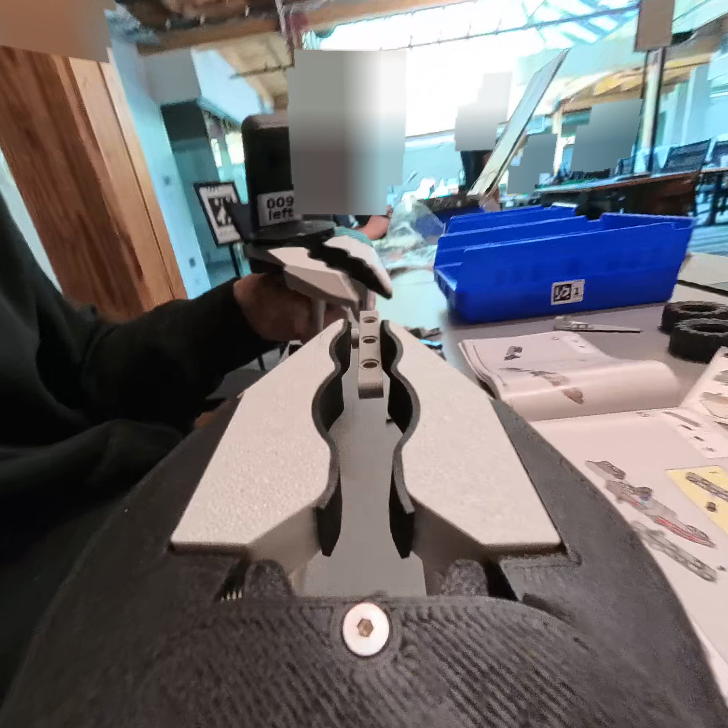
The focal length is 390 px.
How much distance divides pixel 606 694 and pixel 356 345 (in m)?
0.116

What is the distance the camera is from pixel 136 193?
31.13 inches

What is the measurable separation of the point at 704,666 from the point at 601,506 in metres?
0.024

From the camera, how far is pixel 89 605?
2.20 inches

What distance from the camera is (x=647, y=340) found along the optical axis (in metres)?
0.405

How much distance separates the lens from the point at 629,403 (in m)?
0.289

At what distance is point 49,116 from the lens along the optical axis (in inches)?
26.28

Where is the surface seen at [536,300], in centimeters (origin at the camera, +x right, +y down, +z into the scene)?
(22.7, -8.4, 50.9)

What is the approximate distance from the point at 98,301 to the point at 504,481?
3.036 ft

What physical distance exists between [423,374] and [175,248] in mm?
5397

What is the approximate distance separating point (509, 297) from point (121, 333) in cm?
45.0

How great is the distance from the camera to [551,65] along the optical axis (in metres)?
1.208

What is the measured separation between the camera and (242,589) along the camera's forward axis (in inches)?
2.45

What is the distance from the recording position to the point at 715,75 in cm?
487.2

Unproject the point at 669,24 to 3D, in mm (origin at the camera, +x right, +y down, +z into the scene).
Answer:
(2063, -2292, 2581)

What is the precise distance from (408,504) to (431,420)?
0.075ft

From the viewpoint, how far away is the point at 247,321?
363mm

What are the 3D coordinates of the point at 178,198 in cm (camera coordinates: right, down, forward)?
(-238.4, -212.5, 497.6)
